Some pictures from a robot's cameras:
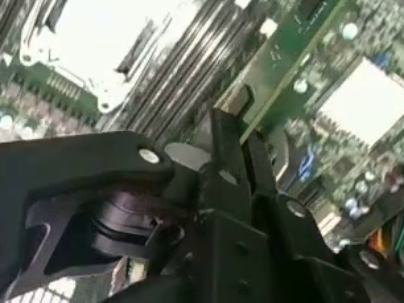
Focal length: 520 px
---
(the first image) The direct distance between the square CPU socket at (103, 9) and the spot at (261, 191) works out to 8.0 in.
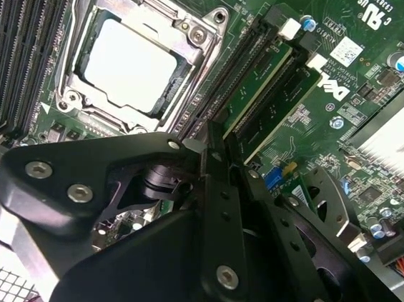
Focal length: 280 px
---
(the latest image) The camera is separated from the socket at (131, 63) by 6.0 in.
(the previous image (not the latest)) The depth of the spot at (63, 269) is 3.9 in.
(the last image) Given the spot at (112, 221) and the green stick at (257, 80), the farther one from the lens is the spot at (112, 221).
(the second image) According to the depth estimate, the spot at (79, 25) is 5.8 in from the camera.
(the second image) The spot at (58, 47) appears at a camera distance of 6.2 in.
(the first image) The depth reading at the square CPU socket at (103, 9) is 11.8 in.
